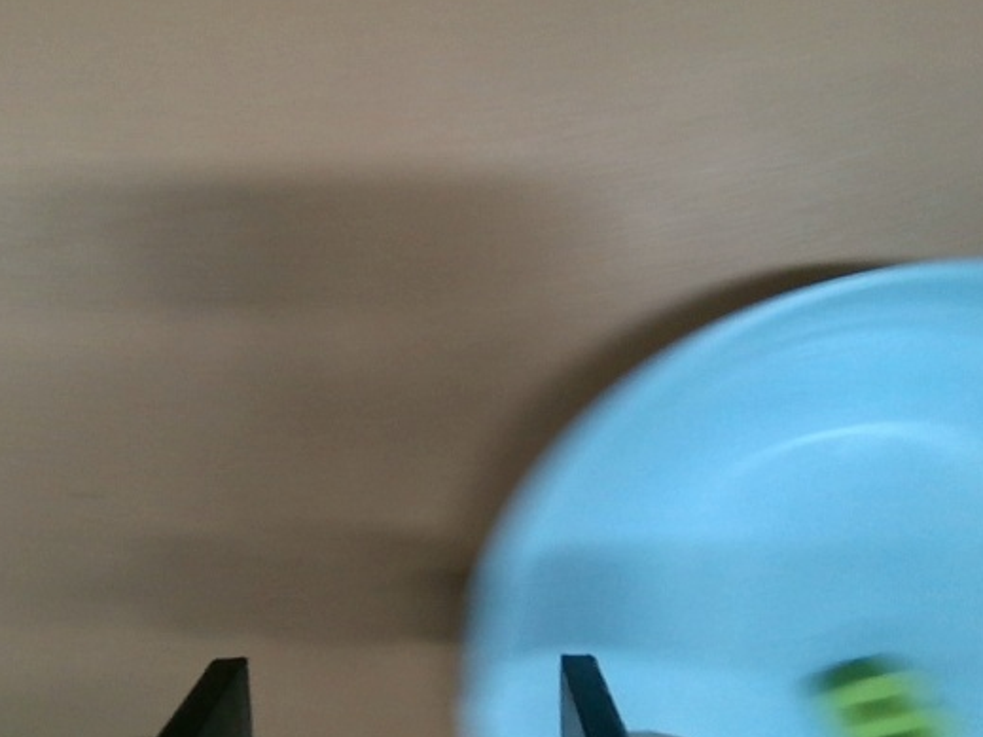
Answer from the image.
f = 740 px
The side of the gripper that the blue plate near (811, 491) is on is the right.
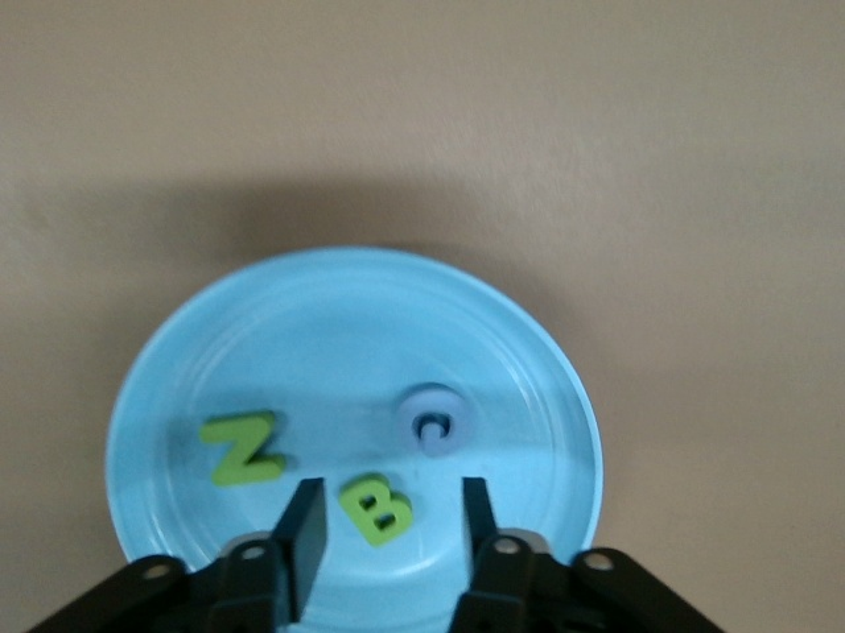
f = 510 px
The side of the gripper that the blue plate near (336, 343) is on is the left.
